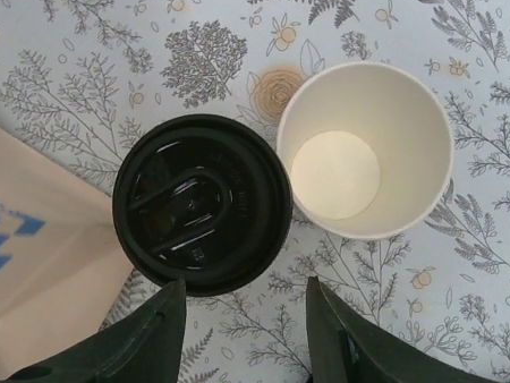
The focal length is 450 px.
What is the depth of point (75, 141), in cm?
31.6
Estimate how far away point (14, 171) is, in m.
0.29
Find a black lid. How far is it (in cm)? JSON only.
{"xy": [202, 197], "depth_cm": 20.7}
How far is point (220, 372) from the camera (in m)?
0.31
